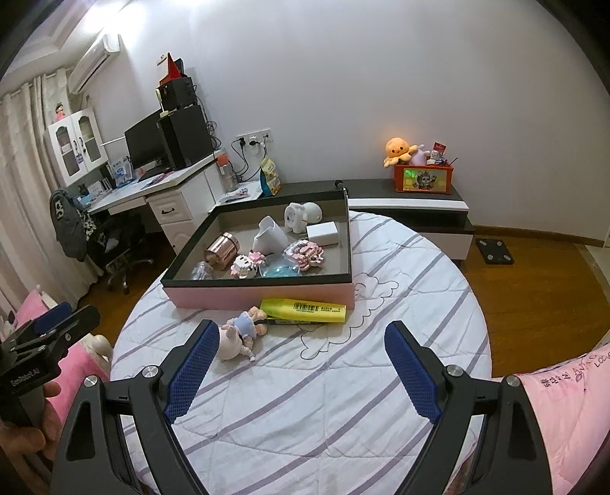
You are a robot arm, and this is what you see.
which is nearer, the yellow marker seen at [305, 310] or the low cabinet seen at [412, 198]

the yellow marker

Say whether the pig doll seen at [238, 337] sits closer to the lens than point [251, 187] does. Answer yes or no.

yes

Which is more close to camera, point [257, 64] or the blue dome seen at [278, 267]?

The blue dome seen at [278, 267], I think.

